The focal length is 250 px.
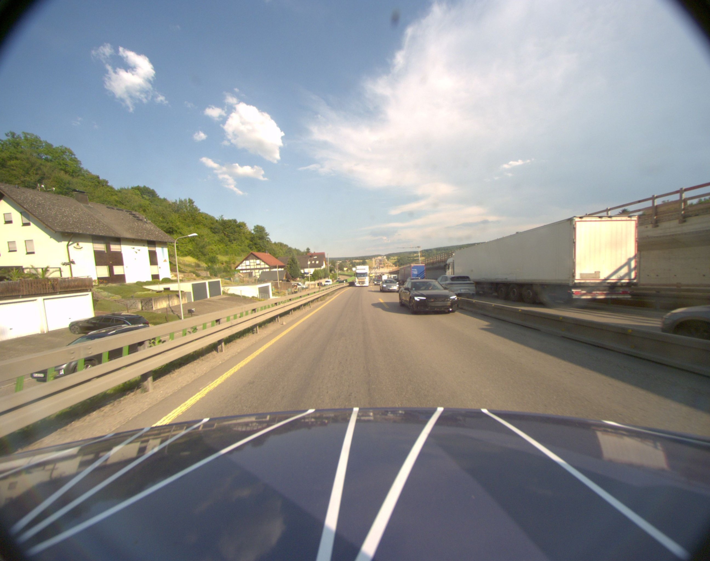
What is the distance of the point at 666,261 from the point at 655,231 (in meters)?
1.97

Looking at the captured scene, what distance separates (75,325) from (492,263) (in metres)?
29.2

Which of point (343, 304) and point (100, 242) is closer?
point (343, 304)

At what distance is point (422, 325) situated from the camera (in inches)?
341

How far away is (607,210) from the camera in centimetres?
1534

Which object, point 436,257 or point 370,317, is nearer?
point 370,317

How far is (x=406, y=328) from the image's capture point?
8.21 m

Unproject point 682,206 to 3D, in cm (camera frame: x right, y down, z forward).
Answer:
(1566, -368, 1196)

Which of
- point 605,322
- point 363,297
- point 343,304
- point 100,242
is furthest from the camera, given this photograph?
point 100,242

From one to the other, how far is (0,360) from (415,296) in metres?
21.5

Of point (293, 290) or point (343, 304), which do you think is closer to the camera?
point (343, 304)

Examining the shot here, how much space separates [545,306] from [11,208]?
46.4 m

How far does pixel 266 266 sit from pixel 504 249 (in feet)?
198

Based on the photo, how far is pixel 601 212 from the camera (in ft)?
52.0

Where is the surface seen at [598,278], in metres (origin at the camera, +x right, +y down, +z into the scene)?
(9.83, -0.18, 10.12)

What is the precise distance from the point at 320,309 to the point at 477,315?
25.5 feet

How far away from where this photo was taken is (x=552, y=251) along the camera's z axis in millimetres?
11650

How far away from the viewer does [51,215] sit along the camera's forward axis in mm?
24632

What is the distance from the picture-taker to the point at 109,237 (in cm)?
2803

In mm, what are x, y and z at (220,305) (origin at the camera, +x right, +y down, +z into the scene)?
(-16307, 2632, 29914)

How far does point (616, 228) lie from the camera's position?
10.0 metres

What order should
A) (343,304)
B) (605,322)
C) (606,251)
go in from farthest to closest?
1. (343,304)
2. (606,251)
3. (605,322)

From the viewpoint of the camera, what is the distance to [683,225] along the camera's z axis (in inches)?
475
